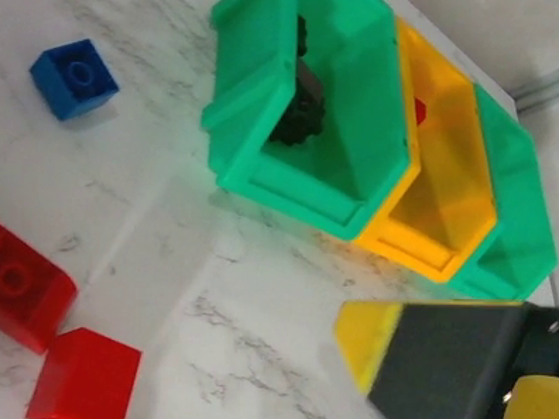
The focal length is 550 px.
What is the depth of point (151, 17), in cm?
36.0
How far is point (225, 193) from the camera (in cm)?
35.8
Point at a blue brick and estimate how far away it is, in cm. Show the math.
Location: (72, 76)
Edge pixels: (55, 48), (91, 109)
Span in pixels = sqrt((91 - 55)^2 + (109 - 48)^2) = 71 px
Actual span: about 3.4 cm
Distance = focal length * actual span / span in pixels = 550 * 3.4 / 71 = 26.3 cm
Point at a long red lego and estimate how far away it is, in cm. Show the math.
Location: (85, 385)
Edge pixels: (39, 374), (129, 400)
Span in pixels = sqrt((129 - 39)^2 + (400 - 374)^2) = 94 px
Actual span: about 4.1 cm
Distance = focal length * actual span / span in pixels = 550 * 4.1 / 94 = 24.0 cm
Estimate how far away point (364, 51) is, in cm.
42.2
